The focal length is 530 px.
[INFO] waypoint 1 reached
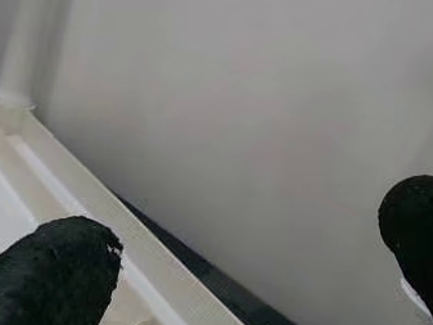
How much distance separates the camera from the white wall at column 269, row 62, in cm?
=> 45.0 centimeters
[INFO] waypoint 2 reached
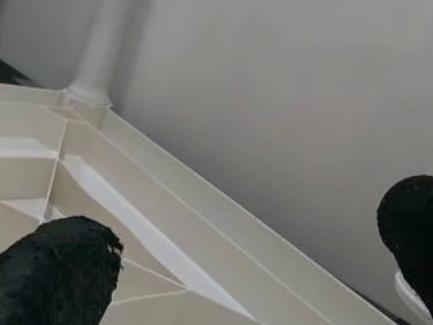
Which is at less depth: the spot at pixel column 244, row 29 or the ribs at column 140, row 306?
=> the ribs at column 140, row 306
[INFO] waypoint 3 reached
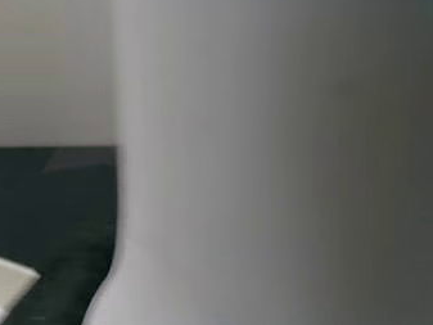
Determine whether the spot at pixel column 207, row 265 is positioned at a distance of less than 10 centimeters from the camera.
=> yep
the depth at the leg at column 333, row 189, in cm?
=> 8.9 centimeters
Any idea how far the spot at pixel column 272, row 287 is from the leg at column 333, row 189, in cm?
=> 2.0 centimeters
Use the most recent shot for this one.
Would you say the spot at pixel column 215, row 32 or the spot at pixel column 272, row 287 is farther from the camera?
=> the spot at pixel column 215, row 32
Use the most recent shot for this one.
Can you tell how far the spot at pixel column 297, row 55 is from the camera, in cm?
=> 8.2 centimeters
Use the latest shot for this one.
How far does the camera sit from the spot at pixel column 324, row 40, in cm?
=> 7.8 centimeters
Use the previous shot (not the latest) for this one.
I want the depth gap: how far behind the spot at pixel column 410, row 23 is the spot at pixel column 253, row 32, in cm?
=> 7.1 centimeters
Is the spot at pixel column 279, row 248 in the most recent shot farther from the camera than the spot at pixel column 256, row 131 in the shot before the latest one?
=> nope
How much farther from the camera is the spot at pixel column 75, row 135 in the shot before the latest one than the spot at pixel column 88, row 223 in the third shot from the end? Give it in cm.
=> 38.7 centimeters
